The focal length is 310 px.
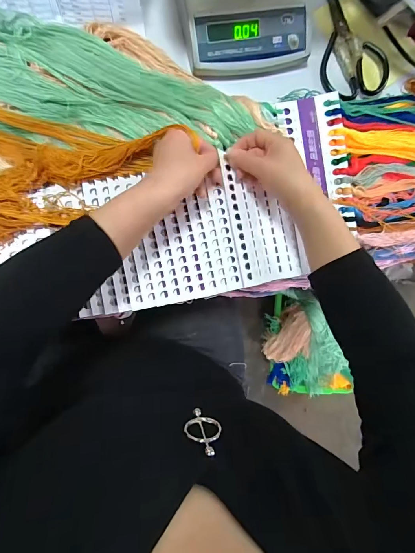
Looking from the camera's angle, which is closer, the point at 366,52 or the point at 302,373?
the point at 366,52

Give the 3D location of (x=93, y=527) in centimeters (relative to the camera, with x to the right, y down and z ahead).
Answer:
(-10.0, 22.2, 28.3)

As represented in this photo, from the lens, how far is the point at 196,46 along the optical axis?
447 mm

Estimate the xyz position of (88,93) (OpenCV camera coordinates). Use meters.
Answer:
(-0.163, -0.251, 0.430)

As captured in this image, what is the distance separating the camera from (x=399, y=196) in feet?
1.514

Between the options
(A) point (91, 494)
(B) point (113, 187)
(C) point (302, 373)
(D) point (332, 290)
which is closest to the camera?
(A) point (91, 494)

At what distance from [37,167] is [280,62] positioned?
39.0cm

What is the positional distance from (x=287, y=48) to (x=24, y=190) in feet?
1.424

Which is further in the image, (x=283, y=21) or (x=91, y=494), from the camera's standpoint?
(x=283, y=21)

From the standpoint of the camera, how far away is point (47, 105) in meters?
0.423

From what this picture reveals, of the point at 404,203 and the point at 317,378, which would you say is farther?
the point at 317,378

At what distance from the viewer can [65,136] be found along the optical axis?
0.392 metres

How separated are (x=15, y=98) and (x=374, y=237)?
1.717ft

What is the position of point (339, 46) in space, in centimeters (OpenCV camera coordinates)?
(21.7, -37.7, 50.2)

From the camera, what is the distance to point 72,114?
0.404 m

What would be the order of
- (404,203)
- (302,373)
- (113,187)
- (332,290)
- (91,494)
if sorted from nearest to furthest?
(91,494)
(332,290)
(113,187)
(404,203)
(302,373)

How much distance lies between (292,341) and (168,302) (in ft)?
2.141

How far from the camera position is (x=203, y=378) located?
50.9 centimetres

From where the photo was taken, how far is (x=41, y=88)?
42.1 cm

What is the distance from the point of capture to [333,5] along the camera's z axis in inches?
20.00

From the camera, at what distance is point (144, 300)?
0.421m

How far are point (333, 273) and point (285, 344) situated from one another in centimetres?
65.4

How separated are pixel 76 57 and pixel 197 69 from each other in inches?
6.61
